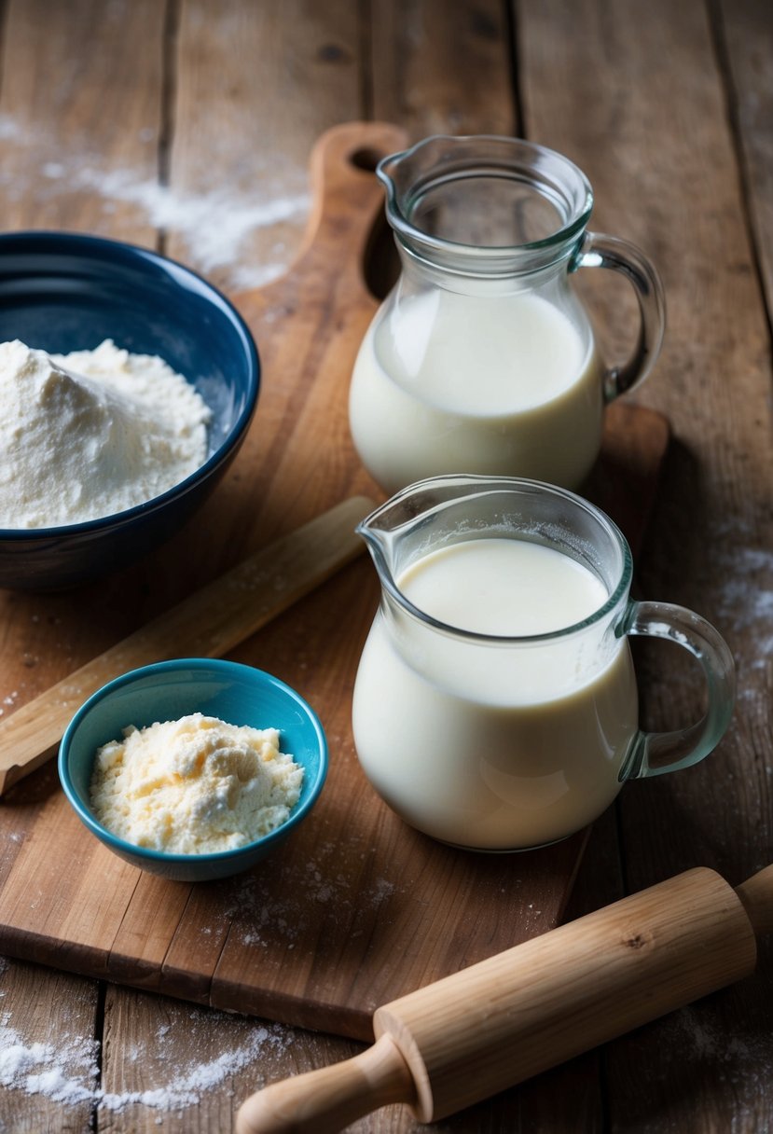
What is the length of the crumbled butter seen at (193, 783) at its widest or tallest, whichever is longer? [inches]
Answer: 3.2
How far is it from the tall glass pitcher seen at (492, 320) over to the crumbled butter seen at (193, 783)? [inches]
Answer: 10.1
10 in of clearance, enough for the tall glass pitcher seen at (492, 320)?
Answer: yes
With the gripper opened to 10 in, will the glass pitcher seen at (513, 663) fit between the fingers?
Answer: yes
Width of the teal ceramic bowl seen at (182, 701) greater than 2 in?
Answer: yes
